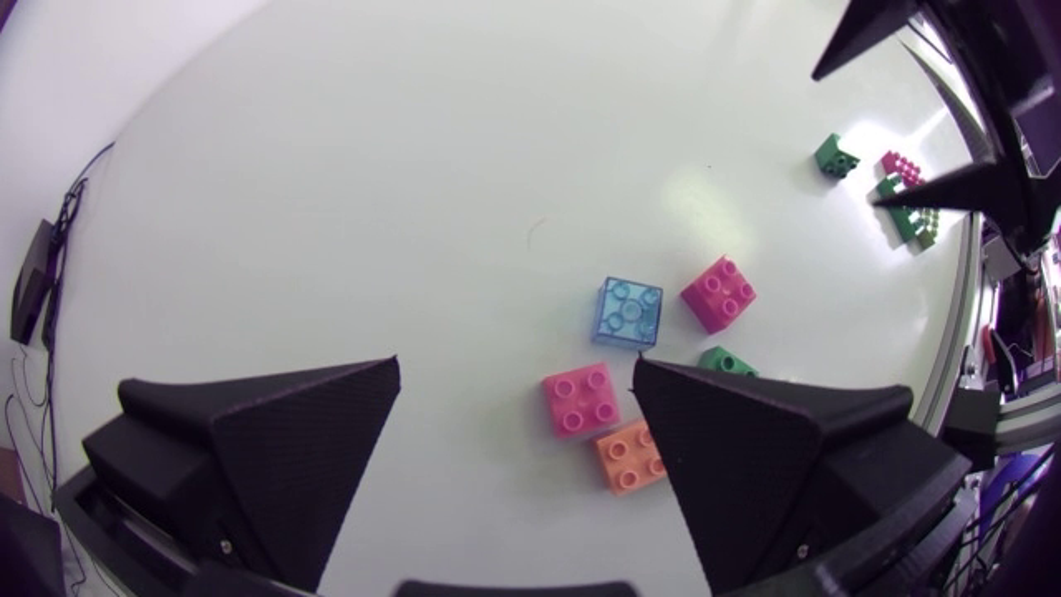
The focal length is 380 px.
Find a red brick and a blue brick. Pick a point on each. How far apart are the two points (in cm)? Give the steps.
Red brick: at (582, 400), depth: about 16.7 cm
Blue brick: at (630, 310), depth: about 18.3 cm
Gap in the image plane: about 4.8 cm
Depth gap = 18.3 - 16.7 = 1.6 cm
Total distance = sqrt(gap in the image plane^2 + depth gap^2) = sqrt(4.8^2 + 1.6^2) = 5.1 cm
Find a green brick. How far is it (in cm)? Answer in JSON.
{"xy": [726, 359], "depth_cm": 16.8}
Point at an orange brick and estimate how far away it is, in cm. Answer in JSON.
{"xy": [630, 456], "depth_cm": 15.6}
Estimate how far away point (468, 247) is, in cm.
21.7
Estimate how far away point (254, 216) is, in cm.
23.5
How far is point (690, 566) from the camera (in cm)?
14.6
